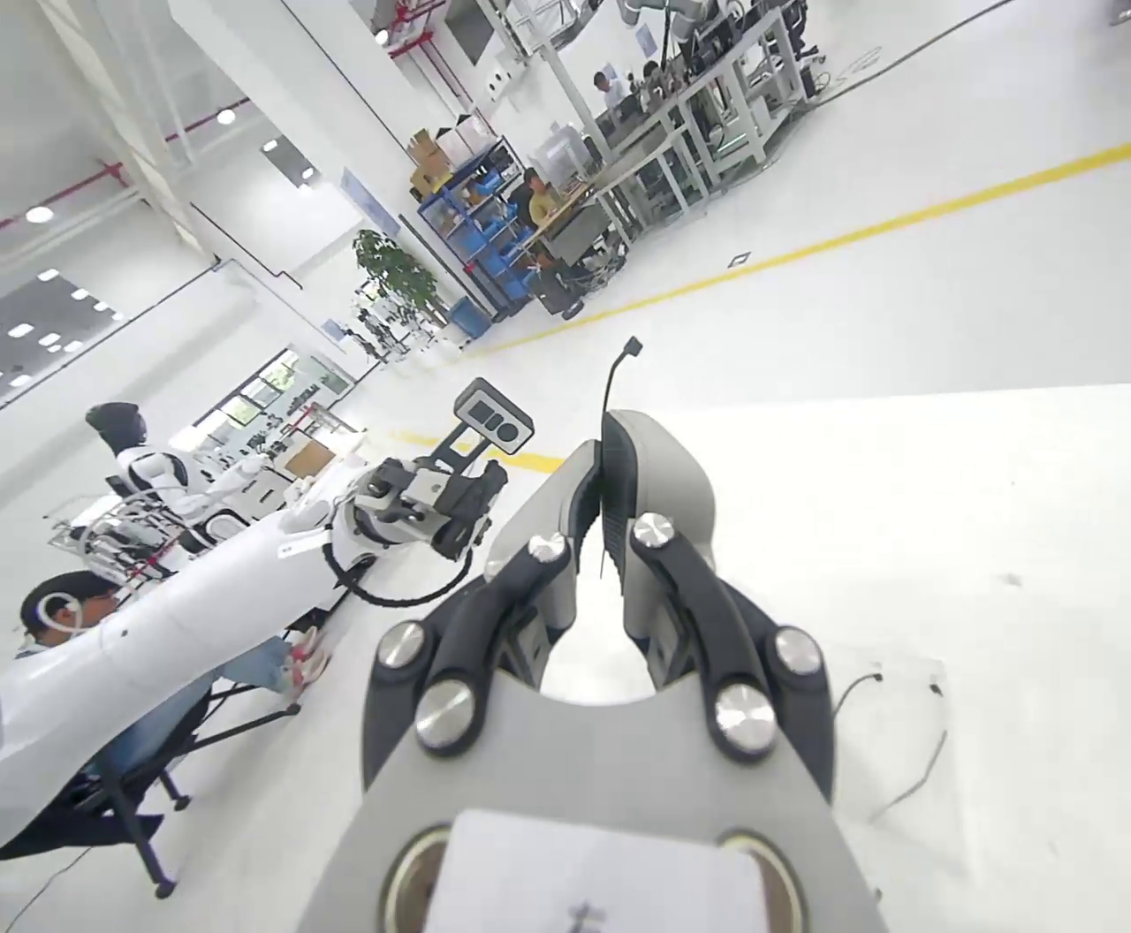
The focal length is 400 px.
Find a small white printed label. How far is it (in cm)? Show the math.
Location: (512, 873)
Edge pixels: (441, 871), (759, 871)
Size in pixels = 759 − 441 = 318 px
Real size ≈ 3.5 cm
Depth = focal length × real size ÷ size in pixels = 400 × 3.5 ÷ 318 = 4.4 cm
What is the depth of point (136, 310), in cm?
527.4
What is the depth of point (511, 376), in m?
3.546
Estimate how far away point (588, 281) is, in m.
3.834
